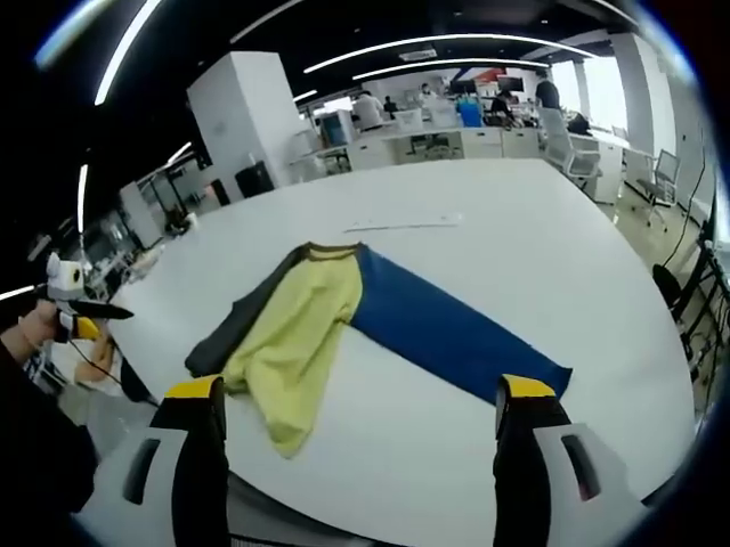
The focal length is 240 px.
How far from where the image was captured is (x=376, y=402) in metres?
0.255

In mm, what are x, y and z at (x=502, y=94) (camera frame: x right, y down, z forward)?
(2207, -2825, 2486)

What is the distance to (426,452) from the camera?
19.1cm

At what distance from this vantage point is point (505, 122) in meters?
1.667

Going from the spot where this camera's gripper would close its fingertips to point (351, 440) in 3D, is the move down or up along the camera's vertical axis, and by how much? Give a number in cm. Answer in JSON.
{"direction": "down", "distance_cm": 12.9}

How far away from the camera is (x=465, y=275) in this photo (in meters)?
0.381

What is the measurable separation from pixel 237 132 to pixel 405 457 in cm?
336.6

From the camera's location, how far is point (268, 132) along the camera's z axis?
2482mm

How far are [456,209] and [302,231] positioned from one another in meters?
0.439

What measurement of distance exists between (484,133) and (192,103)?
3781 mm

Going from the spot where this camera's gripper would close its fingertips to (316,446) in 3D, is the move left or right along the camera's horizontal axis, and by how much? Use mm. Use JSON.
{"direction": "left", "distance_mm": 62}

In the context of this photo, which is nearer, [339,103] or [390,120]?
[339,103]

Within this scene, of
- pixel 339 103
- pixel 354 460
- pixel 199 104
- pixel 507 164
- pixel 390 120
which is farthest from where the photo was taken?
pixel 390 120

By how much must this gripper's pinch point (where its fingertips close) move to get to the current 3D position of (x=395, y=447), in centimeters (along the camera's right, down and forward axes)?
(2.4, 12.6, 7.7)

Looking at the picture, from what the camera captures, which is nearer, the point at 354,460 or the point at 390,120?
the point at 354,460

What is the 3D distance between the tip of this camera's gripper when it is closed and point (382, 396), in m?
0.159

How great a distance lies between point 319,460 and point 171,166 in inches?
259.49

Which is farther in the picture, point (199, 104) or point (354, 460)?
point (199, 104)

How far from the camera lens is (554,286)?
0.972 ft

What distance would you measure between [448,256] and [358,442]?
1.134ft

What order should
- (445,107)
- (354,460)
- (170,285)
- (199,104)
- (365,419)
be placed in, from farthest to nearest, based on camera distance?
(199,104) > (445,107) > (170,285) > (365,419) > (354,460)

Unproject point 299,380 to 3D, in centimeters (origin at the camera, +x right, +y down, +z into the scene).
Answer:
(-8.4, 14.4, 30.0)

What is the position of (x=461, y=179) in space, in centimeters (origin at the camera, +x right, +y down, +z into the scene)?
(34.3, -32.6, 73.3)

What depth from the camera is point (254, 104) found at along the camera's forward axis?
7.237 ft

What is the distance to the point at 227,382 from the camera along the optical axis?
0.968 feet

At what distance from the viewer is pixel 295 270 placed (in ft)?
1.710

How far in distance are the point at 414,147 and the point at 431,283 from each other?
473.9cm
